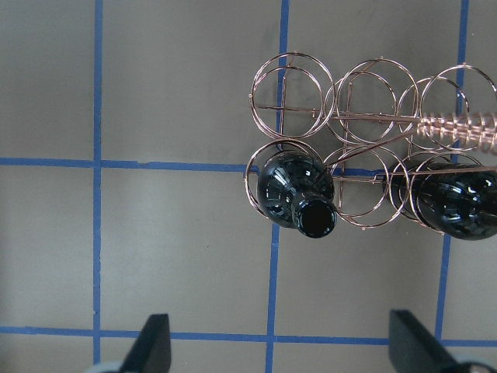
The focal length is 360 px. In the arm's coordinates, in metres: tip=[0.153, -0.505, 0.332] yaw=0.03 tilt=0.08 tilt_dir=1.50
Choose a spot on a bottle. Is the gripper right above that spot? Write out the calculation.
Bottle: pixel (290, 175)
Going straight down, the gripper lands at: (257, 221)
Offset right in the picture ≈ 0.026 m
Offset up in the picture ≈ 0.063 m
Picture right, in the arm's axes = (cos(yaw), sin(yaw)) = (cos(0.03), sin(0.03)) = (1.000, 0.030)
Picture up, in the arm's axes = (-sin(yaw), cos(yaw)) = (-0.030, 1.000)
Move = offset right · picture right + offset up · picture up = 0.026 · (1.000, 0.030) + 0.063 · (-0.030, 1.000) = (0.024, 0.064) m
Target = tip + move = (0.153, -0.505) + (0.024, 0.064) = (0.177, -0.441) m
Length of the move = √(0.024² + 0.064²) = 0.068 m
Lined up (within 0.02 m)? 0.068 ≥ 0.02, so no
